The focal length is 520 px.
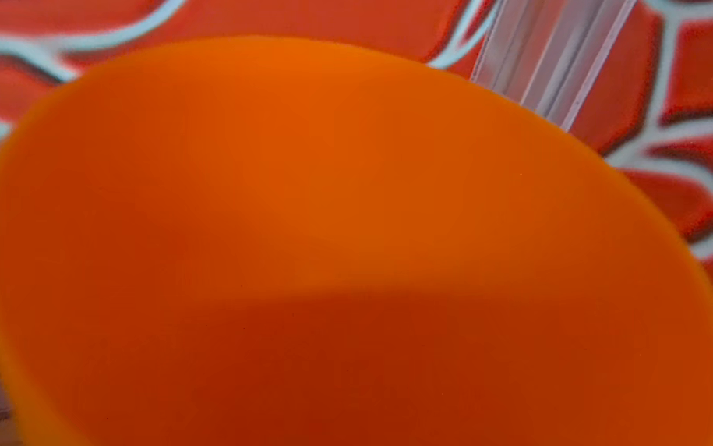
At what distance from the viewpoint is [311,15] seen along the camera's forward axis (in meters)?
0.191

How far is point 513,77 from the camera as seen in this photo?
0.742 feet

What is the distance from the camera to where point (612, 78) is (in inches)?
8.12

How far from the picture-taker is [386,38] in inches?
8.25

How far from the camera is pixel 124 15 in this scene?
0.535ft

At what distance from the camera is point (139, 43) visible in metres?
0.169
